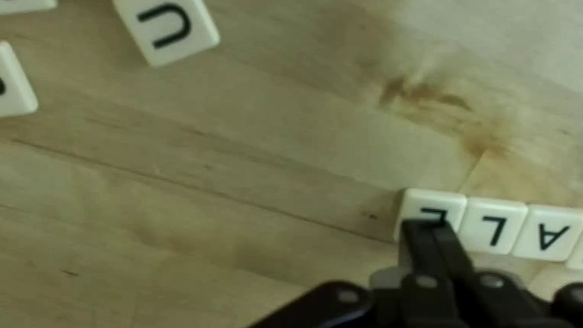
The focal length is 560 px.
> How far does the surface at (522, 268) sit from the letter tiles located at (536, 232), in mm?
18
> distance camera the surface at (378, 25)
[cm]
13.8
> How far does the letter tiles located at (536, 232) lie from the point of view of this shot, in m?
0.166
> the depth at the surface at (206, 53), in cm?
14.4
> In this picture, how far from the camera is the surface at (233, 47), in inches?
5.6
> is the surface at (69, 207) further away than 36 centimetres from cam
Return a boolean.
False
